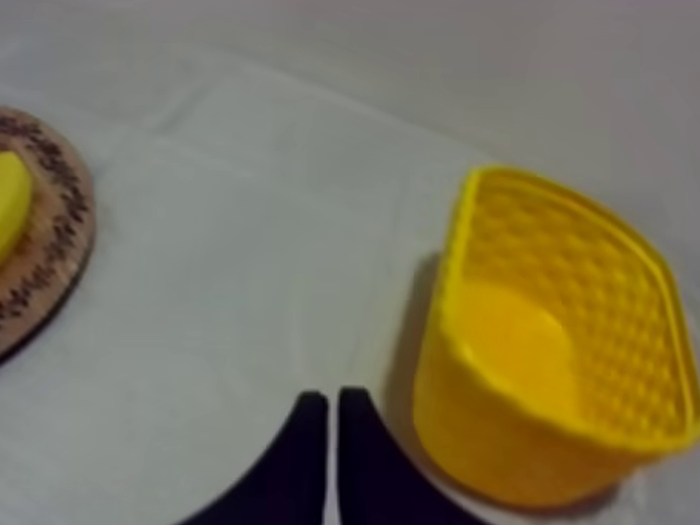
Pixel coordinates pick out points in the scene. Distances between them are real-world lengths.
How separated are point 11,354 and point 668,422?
1.333 feet

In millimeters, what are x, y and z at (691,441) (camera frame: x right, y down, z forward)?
(190, 99, 284)

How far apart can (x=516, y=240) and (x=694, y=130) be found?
0.300 m

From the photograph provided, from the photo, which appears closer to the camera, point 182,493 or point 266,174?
point 182,493

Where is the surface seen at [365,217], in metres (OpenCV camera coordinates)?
(0.013, -0.038, 0.506)

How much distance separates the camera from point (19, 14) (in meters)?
0.595

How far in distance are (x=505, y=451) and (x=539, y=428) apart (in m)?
0.033

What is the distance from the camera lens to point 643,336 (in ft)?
1.298

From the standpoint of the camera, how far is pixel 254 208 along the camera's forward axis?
1.561 feet

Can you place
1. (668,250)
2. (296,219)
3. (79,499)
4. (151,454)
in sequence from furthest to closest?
(668,250) → (296,219) → (151,454) → (79,499)

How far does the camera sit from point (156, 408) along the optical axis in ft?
1.079

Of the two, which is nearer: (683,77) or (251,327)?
(251,327)

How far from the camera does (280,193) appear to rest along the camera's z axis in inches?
19.59

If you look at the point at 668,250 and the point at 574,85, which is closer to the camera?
the point at 574,85

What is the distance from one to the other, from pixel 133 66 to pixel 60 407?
0.394 m

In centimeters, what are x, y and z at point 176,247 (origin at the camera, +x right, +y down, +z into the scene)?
(-12.6, -1.1, 42.1)

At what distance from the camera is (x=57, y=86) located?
0.515 meters

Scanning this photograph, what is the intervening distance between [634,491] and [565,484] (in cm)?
11.4

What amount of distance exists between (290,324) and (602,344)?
24.1cm

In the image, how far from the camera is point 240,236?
450 millimetres

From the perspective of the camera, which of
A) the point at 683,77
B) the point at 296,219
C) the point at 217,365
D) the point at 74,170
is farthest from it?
the point at 683,77

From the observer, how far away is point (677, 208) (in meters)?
0.625

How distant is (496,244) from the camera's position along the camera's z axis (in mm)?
461
